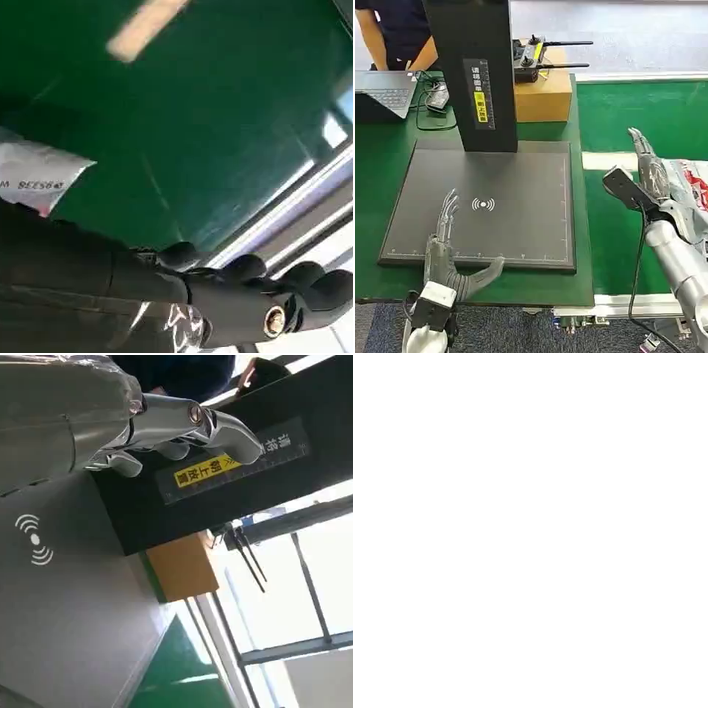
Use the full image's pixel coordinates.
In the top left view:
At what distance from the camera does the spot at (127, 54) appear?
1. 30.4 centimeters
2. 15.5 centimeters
1.
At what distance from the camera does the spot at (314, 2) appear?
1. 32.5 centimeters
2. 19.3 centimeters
1.
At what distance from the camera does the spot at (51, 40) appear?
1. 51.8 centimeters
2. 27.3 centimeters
2.
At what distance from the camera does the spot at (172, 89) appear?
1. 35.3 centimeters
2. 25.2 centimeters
1.
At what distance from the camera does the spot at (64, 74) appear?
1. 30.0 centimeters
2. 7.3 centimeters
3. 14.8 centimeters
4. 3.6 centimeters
1.
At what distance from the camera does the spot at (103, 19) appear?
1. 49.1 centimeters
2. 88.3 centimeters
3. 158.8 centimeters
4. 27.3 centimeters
4.
